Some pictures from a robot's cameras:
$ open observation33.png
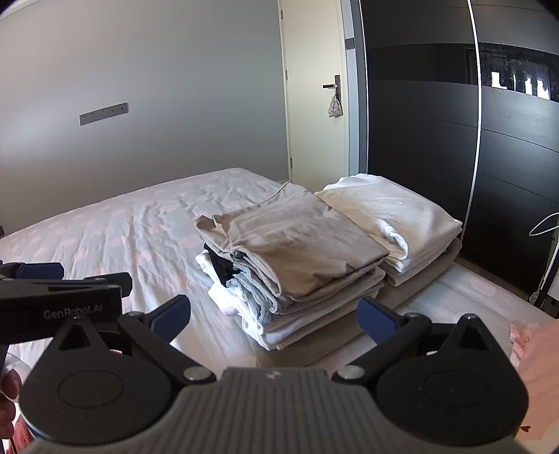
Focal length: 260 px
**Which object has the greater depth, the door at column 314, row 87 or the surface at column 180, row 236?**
The door at column 314, row 87.

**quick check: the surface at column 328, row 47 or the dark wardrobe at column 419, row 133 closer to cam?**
The dark wardrobe at column 419, row 133.

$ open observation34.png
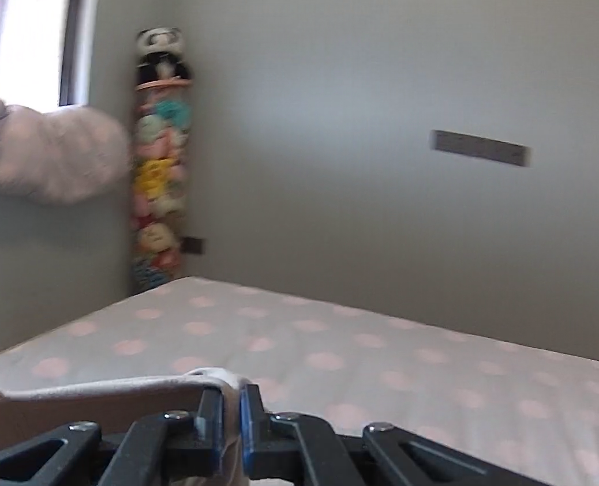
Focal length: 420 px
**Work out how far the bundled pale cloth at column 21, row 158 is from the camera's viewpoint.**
129 centimetres.

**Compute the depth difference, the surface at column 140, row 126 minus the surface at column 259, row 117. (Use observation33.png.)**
-46 centimetres.

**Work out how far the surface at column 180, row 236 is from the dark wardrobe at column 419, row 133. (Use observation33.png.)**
146 centimetres.

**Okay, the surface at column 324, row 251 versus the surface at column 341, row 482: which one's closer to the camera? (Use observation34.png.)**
The surface at column 341, row 482.

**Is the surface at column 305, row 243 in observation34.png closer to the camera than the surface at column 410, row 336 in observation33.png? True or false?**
False.

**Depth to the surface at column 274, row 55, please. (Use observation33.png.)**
205 centimetres.

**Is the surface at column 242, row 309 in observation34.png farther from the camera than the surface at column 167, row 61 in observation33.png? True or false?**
False.

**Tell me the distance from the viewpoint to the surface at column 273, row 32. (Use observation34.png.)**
192 centimetres.

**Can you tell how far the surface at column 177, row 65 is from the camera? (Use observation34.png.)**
197 centimetres.

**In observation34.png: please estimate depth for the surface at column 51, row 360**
71 centimetres.

